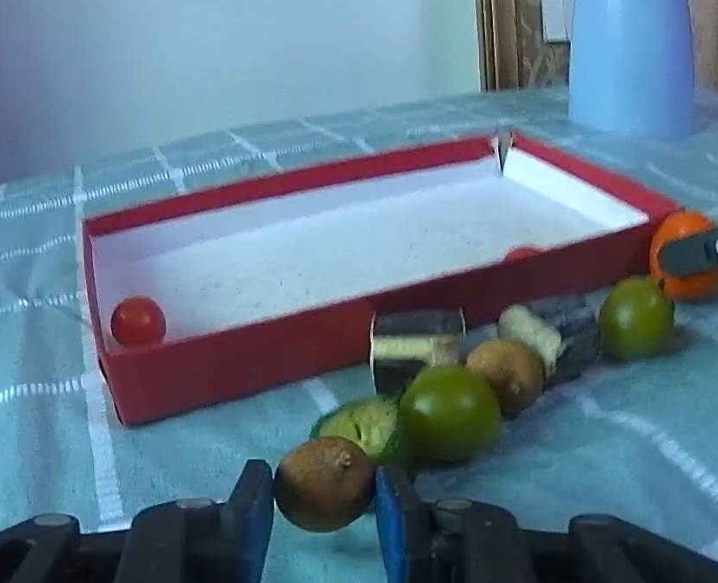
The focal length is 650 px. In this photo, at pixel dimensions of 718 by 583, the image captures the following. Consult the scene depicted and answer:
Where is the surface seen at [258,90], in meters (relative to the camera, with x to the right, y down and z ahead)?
(-0.195, -0.398, 1.229)

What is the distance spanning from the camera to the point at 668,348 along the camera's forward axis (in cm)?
27.2

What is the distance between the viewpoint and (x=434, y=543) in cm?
9.7

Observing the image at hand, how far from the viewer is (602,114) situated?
65.8cm

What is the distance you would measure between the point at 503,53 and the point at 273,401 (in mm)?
1061

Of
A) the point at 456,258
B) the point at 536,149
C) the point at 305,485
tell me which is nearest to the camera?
the point at 305,485

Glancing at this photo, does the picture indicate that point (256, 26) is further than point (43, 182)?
Yes

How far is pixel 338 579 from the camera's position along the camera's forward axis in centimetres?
17.2

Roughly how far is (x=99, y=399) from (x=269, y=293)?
11.2cm

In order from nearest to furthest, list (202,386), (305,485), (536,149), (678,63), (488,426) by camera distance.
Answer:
(305,485) < (488,426) < (202,386) < (536,149) < (678,63)

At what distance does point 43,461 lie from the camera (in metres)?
0.227

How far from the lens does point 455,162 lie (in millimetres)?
484

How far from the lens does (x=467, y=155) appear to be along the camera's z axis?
488 mm

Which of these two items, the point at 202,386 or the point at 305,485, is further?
the point at 202,386

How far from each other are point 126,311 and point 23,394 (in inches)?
2.51

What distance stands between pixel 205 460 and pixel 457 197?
295 mm

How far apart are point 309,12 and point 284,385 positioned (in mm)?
1081

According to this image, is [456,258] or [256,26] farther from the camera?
[256,26]

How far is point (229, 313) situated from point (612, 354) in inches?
7.35

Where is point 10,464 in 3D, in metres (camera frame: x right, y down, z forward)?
(-0.139, 0.068, 0.226)

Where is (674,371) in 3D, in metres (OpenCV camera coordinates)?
(0.136, 0.033, 0.254)

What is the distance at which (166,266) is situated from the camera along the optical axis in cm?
38.7

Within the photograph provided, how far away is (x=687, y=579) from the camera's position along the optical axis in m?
0.075
